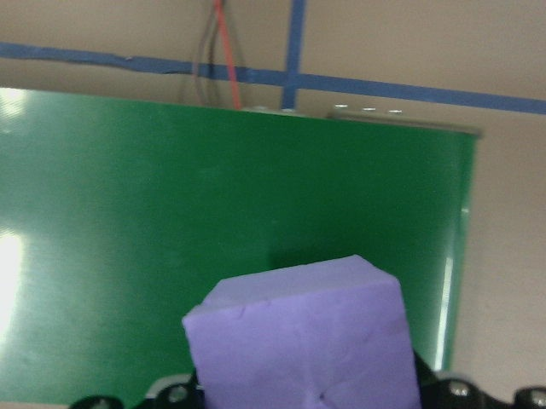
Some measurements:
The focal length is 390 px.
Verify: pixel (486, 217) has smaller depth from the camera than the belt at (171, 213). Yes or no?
no
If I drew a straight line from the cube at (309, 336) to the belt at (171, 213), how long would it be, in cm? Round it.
approx 11 cm
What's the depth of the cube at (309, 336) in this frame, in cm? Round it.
Approximately 12 cm.
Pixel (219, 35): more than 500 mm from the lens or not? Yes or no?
no
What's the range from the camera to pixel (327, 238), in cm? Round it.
Its depth is about 20 cm.
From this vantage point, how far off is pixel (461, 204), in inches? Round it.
Roughly 8 in.
